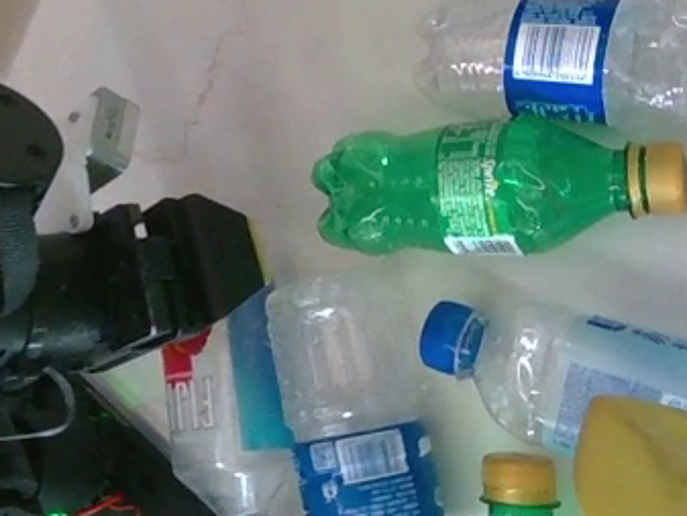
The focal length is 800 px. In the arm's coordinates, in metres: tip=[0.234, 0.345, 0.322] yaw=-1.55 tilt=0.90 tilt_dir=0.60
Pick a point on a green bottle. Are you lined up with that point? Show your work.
Green bottle: at (518, 186)
Going straight down, the gripper lands at: (639, 376)
Error right in the image ~ -0.038 m
Error up in the image ~ 0.075 m
Image right, in the arm's axes = (cos(yaw), sin(yaw)) = (cos(-1.55), sin(-1.55)) = (0.021, -1.000)
Image up, in the arm's axes = (-sin(yaw), cos(yaw)) = (1.000, 0.021)
Move = error right * image right + error up * image up = -0.038 * (0.021, -1.000) + 0.075 * (1.000, 0.021) = (0.074, 0.040) m
Goal = tip + move = (0.234, 0.345) + (0.074, 0.040) = (0.308, 0.385) m
Distance to move = sqrt(0.074**2 + 0.040**2) = 0.084 m
Lined up (within 0.02 m)? 0.084 >= 0.02, so no
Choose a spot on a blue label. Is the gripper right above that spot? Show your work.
Blue label: at (367, 484)
Going straight down, the gripper lands at: (639, 376)
Error right in the image ~ -0.111 m
Error up in the image ~ -0.048 m
Image right, in the arm's axes = (cos(yaw), sin(yaw)) = (cos(-1.55), sin(-1.55)) = (0.021, -1.000)
Image up, in the arm's axes = (-sin(yaw), cos(yaw)) = (1.000, 0.021)
Move = error right * image right + error up * image up = -0.111 * (0.021, -1.000) + (-0.048) * (1.000, 0.021) = (-0.050, 0.110) m
Goal = tip + move = (0.234, 0.345) + (-0.050, 0.110) = (0.184, 0.455) m
Distance to move = sqrt((-0.050)**2 + 0.110**2) = 0.121 m
Lined up (within 0.02 m)? 0.121 >= 0.02, so no
